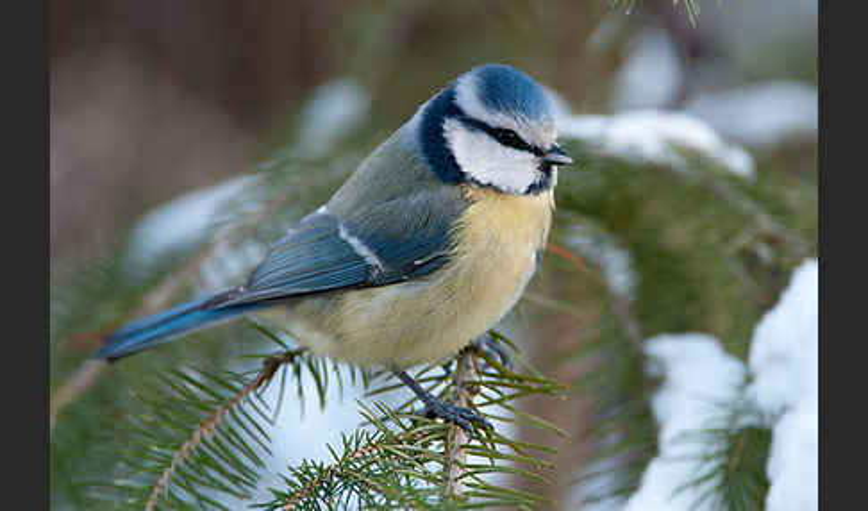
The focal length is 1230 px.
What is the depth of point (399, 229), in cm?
26.0
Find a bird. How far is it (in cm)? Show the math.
Location: (406, 240)
Edge pixels: (113, 361), (556, 136)
Span in pixels = sqrt((556 - 113)^2 + (361 - 136)^2) = 497 px
Actual span: about 10.5 cm
Depth = focal length * actual span / span in pixels = 1230 * 10.5 / 497 = 26.0 cm
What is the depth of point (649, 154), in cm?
27.2
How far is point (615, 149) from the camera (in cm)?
27.1
